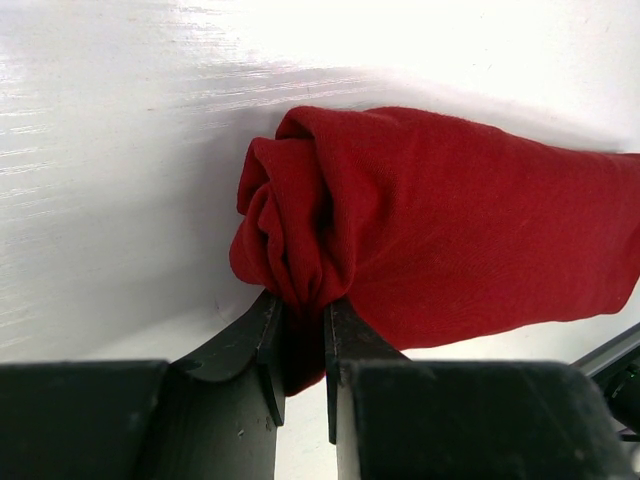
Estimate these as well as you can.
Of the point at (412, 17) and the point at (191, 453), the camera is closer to the point at (191, 453).
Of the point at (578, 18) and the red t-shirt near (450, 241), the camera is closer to the red t-shirt near (450, 241).
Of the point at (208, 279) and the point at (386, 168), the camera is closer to the point at (386, 168).
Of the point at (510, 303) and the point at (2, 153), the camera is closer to the point at (2, 153).
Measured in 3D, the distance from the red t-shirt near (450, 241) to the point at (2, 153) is 14.0 cm.
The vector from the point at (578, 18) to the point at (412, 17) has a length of 10.2 cm.
